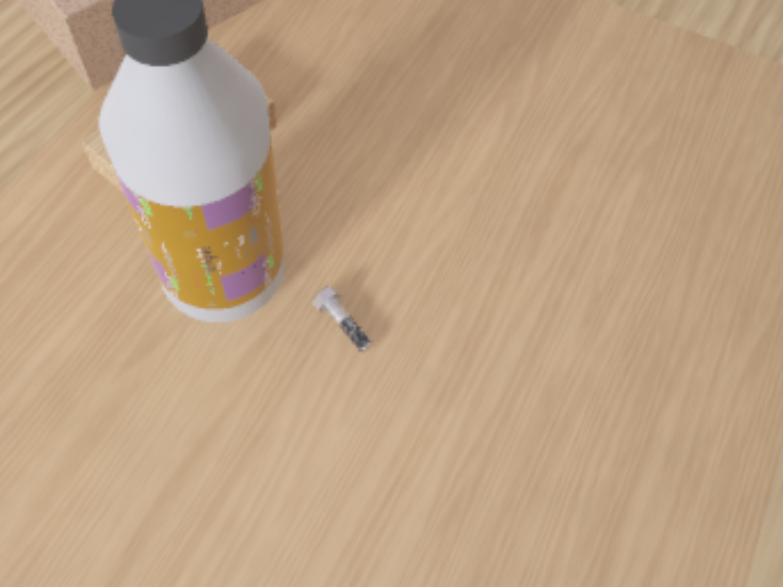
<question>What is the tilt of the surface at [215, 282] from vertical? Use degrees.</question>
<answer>roughly 0 degrees</answer>
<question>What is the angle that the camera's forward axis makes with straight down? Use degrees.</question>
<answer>roughly 27 degrees</answer>
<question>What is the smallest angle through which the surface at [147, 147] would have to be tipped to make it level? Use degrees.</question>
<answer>roughly 61 degrees</answer>
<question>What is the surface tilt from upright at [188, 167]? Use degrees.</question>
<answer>roughly 27 degrees</answer>
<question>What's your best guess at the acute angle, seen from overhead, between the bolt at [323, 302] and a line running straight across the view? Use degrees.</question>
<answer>roughly 51 degrees</answer>
